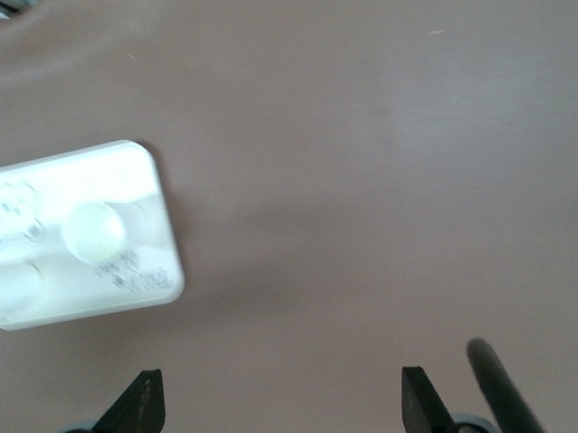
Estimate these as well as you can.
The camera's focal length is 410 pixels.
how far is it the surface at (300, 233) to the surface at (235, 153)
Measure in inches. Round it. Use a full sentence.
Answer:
A straight line from the surface at (300, 233) to the surface at (235, 153) would be 5 inches long.
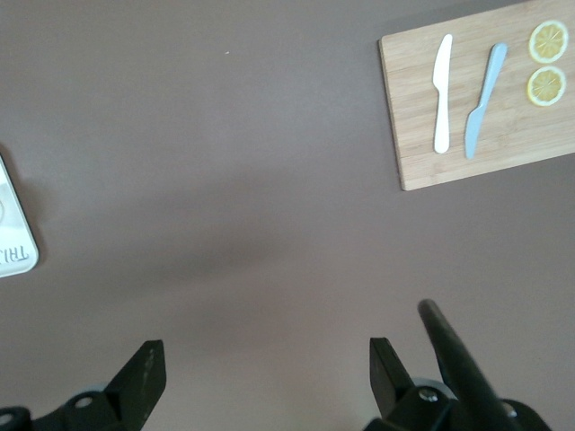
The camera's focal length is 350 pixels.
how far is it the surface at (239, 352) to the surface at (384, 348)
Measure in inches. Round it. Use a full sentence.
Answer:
A straight line from the surface at (239, 352) to the surface at (384, 348) would be 22 inches long.
